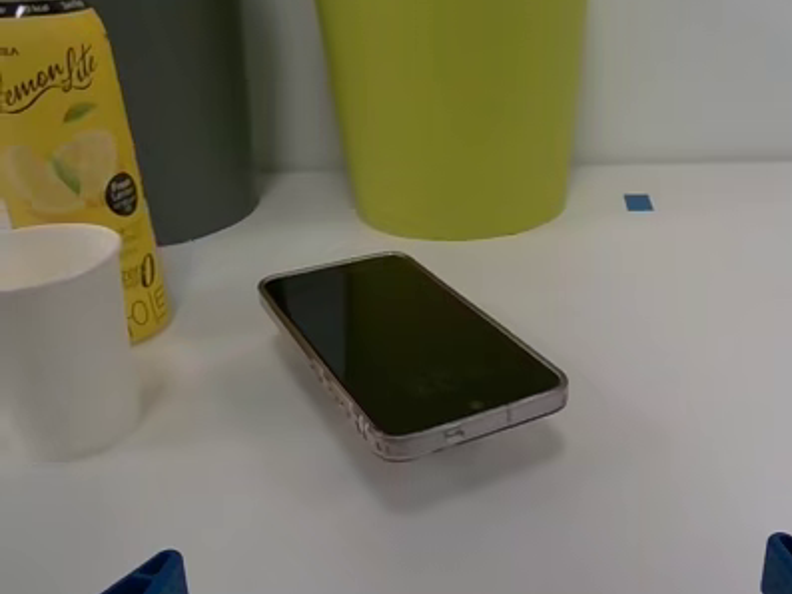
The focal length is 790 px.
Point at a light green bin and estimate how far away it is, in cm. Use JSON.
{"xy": [453, 20], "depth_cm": 45.6}
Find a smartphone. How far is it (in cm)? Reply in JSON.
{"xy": [407, 361], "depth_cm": 30.9}
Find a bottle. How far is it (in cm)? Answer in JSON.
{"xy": [64, 134], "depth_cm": 35.1}
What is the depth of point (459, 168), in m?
0.507
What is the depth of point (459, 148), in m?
0.500
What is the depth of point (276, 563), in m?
0.269
